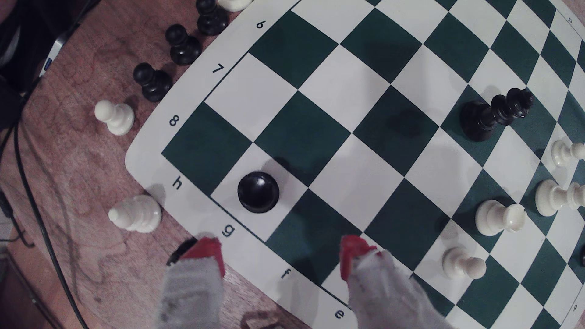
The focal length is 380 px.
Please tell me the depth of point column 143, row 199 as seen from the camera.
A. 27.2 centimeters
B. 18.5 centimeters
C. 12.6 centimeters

B. 18.5 centimeters

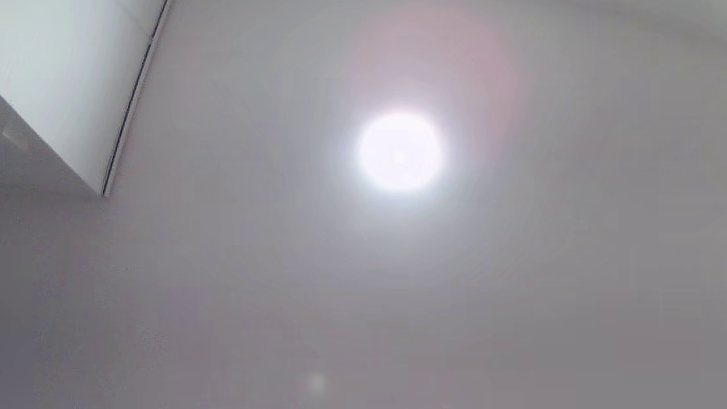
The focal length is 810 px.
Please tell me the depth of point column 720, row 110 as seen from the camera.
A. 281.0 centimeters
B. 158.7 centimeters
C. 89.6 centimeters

C. 89.6 centimeters

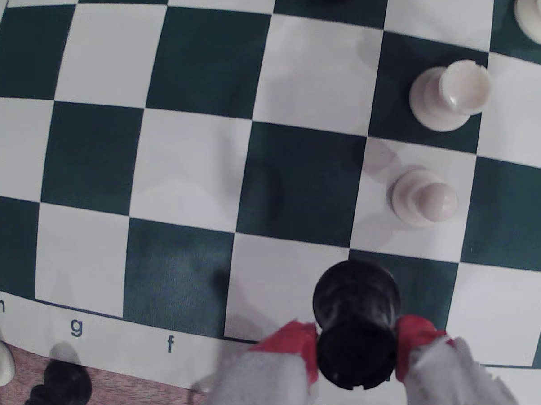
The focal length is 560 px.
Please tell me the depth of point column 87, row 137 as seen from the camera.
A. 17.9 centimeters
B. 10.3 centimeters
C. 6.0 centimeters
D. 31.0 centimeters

A. 17.9 centimeters

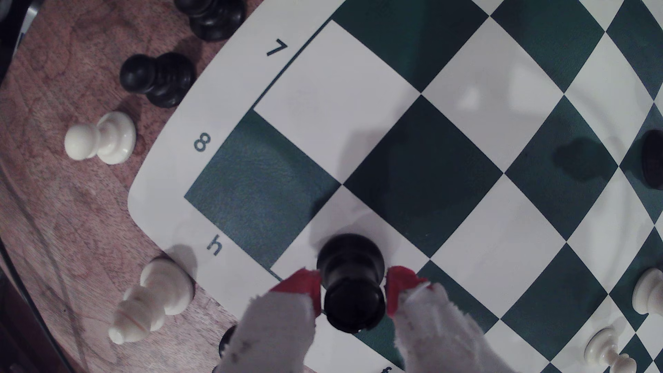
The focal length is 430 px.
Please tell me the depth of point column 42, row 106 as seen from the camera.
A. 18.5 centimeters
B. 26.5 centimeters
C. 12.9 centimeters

C. 12.9 centimeters

